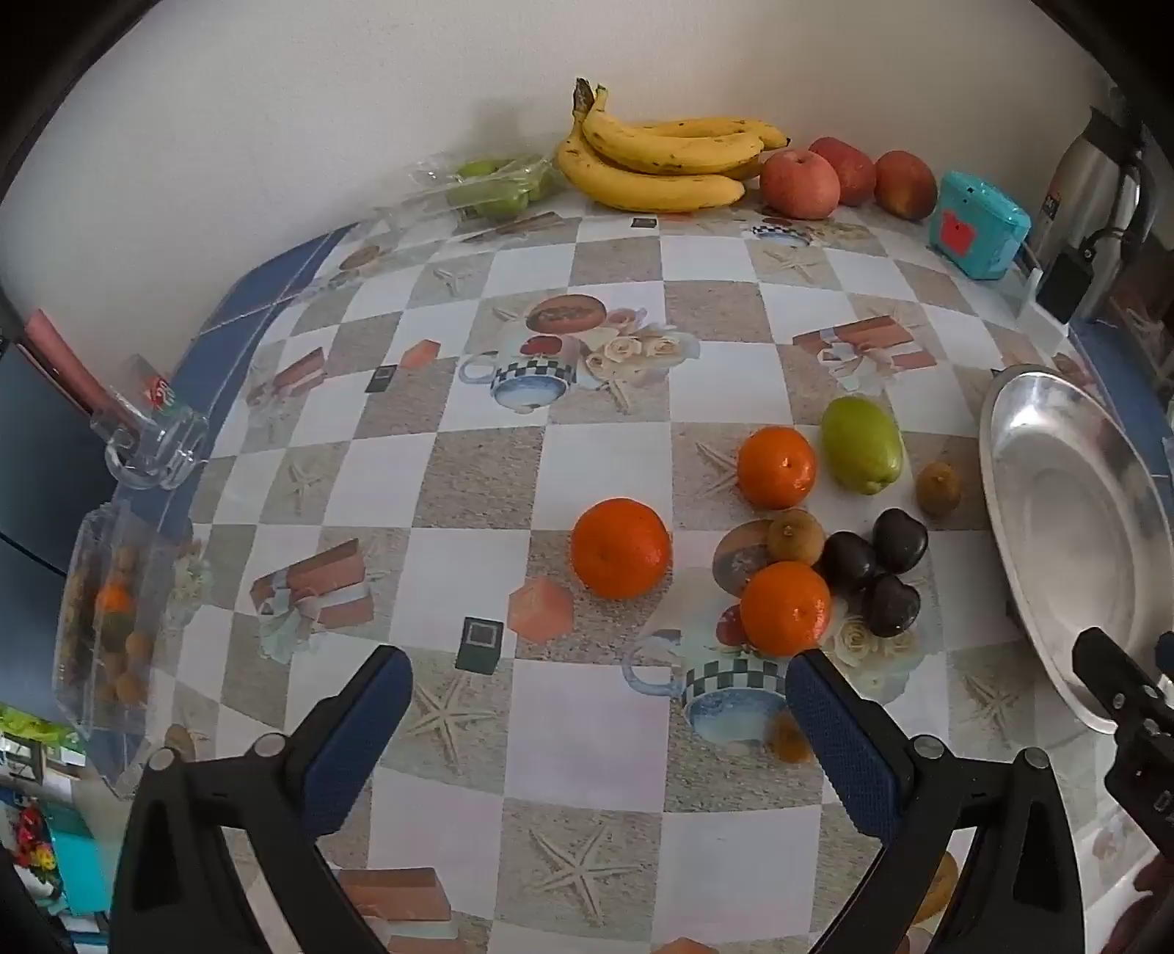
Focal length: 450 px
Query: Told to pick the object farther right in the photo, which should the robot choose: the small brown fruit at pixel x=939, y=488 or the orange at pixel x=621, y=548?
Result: The small brown fruit.
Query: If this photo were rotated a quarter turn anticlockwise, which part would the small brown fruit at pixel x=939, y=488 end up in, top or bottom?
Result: Top.
